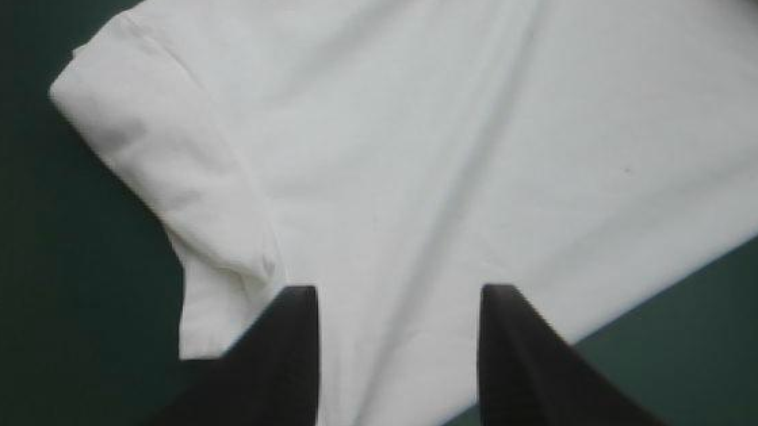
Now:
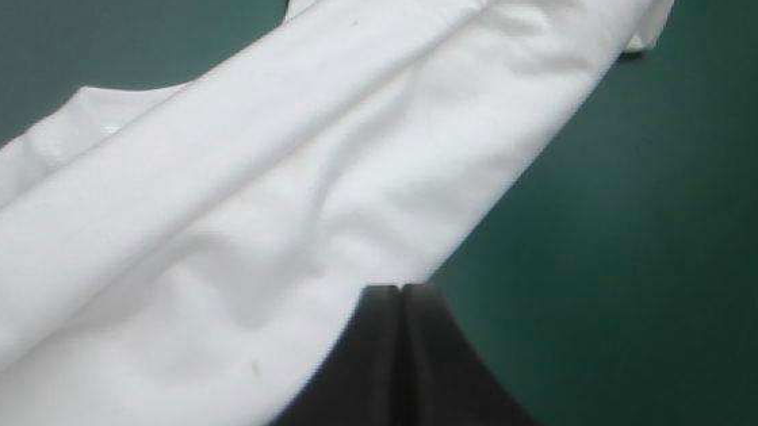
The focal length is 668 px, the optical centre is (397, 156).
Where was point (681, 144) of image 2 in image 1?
out of view
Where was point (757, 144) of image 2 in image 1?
out of view
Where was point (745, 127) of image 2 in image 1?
out of view
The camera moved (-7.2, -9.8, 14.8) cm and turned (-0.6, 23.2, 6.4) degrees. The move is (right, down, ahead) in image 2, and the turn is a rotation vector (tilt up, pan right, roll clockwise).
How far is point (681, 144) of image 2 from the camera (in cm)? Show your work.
Match in image 1: out of view, so can't triangulate
Depth ≈ 39.9 cm
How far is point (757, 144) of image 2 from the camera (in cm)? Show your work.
Match in image 1: out of view, so can't triangulate
Depth ≈ 42.6 cm
